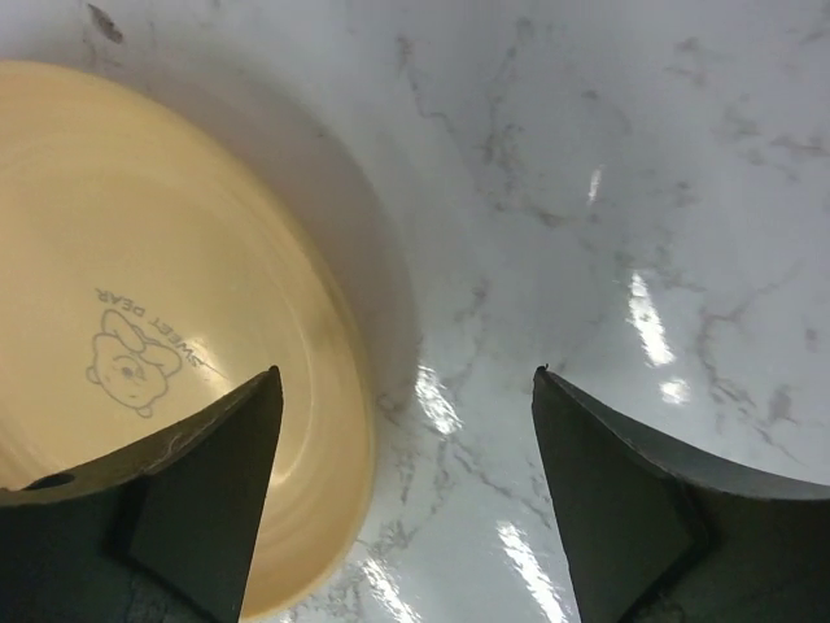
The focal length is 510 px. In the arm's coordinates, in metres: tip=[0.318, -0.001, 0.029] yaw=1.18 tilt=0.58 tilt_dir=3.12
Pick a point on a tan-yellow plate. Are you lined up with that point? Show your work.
Tan-yellow plate: at (160, 278)
Spot straight below the gripper: (419, 358)
Gap right in the image ~ -0.088 m
Gap up in the image ~ 0.024 m
Image right, in the arm's axes = (cos(yaw), sin(yaw)) = (cos(1.18), sin(1.18)) = (0.381, 0.925)
Image up, in the arm's axes = (-sin(yaw), cos(yaw)) = (-0.925, 0.381)
Move = gap right * image right + gap up * image up = -0.088 * (0.381, 0.925) + 0.024 * (-0.925, 0.381) = (-0.056, -0.072) m
Target = tip + move = (0.318, -0.001) + (-0.056, -0.072) = (0.262, -0.073) m
Distance to move = sqrt((-0.056)**2 + (-0.072)**2) = 0.091 m
Lined up (within 0.02 m)? 0.091 >= 0.02, so no
